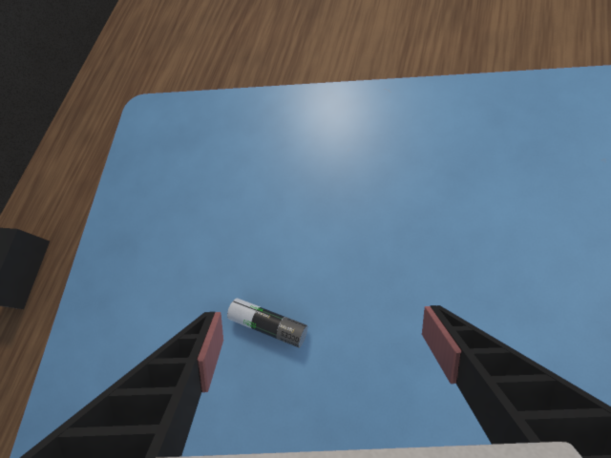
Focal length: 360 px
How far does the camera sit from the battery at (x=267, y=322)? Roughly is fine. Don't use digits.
Twenty-two centimetres.
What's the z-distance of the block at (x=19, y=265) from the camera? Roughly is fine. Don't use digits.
Twenty-seven centimetres.
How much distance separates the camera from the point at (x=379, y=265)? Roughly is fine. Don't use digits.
Twenty-three centimetres.
